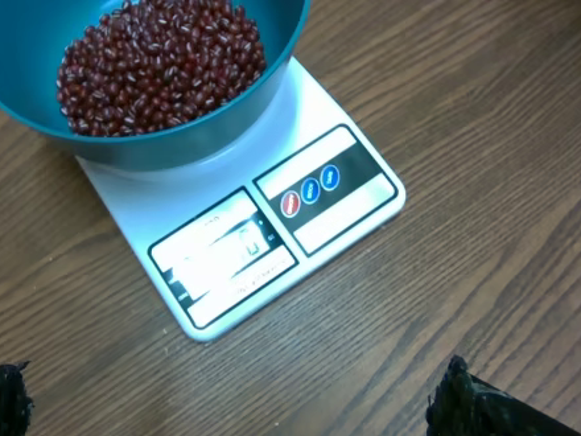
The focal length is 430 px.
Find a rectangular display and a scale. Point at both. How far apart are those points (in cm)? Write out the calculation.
Rectangular display: pixel (223, 255), depth ≈ 24.4 cm
Scale: pixel (234, 222), depth ≈ 24.9 cm
Gap across the image ≈ 2.0 cm
Depth gap = 24.9 - 24.4 = 0.5 cm
Total distance = √(gap across the image² + depth gap²) = √(2.0² + 0.5²) = 2.1 cm
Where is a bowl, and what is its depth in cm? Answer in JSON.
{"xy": [17, 32], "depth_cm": 23.4}
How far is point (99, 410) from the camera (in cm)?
23.7
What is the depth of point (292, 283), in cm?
24.1
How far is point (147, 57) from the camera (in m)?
0.240
